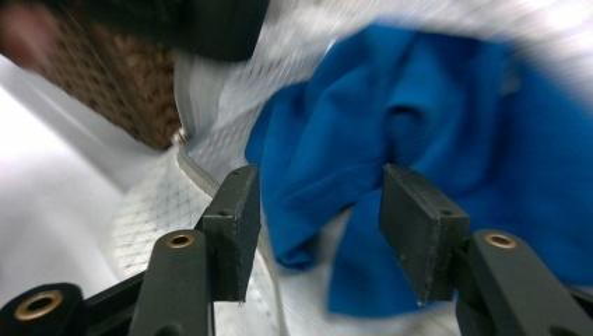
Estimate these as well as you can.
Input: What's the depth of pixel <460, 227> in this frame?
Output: Pixel <460, 227> sits about 6.8 cm away.
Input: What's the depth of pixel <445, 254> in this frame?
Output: Pixel <445, 254> sits about 6.9 cm away.
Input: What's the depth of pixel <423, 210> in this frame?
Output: Pixel <423, 210> sits about 7.3 cm away.
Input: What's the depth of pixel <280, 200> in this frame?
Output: Pixel <280, 200> sits about 14.5 cm away.
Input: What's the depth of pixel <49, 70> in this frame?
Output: Pixel <49, 70> sits about 23.7 cm away.
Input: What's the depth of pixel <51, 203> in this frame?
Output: Pixel <51, 203> sits about 17.5 cm away.
